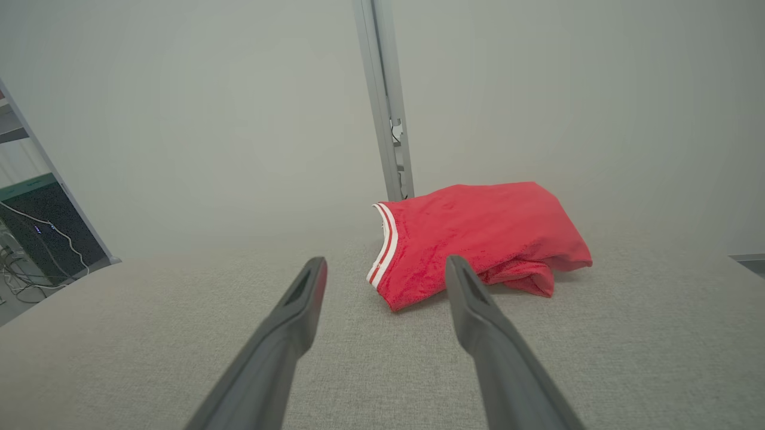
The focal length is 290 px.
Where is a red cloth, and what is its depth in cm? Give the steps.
Position in the image: (500, 224)
Opposite edges: (380, 252), (579, 233)
Apparent size = √((579 − 380)² + (252 − 233)²) = 200 px
Real size ≈ 20.1 cm
Distance = focal length × real size ÷ apparent size = 290 × 20.1 ÷ 200 = 29.1 cm
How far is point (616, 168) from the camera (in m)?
0.631
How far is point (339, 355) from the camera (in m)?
0.258
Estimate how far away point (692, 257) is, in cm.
27.5
